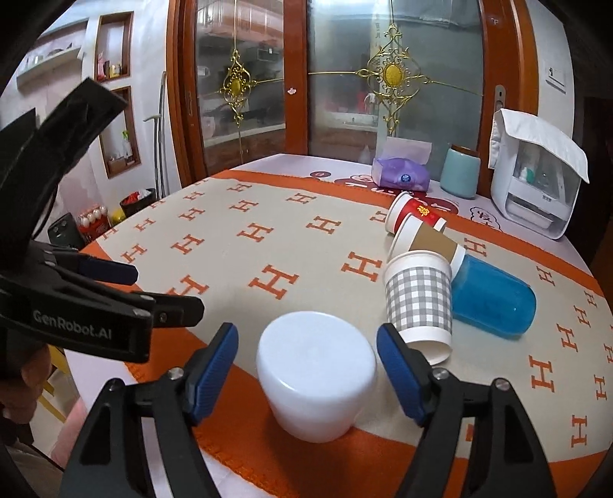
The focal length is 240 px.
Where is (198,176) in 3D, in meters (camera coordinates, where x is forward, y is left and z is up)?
(1.208, 0.644, 0.515)

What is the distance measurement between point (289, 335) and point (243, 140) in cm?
114.1

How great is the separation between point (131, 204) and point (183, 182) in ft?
1.136

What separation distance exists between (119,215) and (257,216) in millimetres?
1336

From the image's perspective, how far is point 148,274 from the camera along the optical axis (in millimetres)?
276

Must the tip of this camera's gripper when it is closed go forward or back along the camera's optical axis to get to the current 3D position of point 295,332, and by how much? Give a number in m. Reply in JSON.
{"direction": "back", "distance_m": 0.021}

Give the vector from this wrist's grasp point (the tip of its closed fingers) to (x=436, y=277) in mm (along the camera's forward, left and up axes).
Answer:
(46, -107, 25)

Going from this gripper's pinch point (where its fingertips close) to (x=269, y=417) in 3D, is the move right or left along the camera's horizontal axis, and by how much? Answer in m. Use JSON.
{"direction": "left", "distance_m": 0.030}

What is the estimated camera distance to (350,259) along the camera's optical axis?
0.301 metres

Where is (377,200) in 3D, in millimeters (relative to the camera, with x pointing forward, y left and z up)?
(458, -146, 131)

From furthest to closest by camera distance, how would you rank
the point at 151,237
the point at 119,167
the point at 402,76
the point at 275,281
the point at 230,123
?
1. the point at 119,167
2. the point at 230,123
3. the point at 402,76
4. the point at 151,237
5. the point at 275,281

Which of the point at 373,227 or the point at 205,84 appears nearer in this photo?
the point at 373,227

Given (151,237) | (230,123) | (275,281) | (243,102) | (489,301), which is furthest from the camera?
(230,123)

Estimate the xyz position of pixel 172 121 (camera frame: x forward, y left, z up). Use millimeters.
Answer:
(976, 758, 802)

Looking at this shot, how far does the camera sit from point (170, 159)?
1.168 metres

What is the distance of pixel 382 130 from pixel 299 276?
647 millimetres

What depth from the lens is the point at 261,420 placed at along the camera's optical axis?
5.69 inches

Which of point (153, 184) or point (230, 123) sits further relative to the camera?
point (153, 184)

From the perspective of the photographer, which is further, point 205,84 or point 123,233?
point 205,84

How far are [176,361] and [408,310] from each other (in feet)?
0.679

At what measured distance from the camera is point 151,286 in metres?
0.256

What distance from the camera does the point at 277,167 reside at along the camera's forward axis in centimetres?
66.3

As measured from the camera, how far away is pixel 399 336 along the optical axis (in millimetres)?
102

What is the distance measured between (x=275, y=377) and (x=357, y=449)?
0.104 m

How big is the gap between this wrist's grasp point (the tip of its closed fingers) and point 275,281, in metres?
0.145

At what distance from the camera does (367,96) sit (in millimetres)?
603

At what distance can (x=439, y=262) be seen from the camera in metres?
0.186
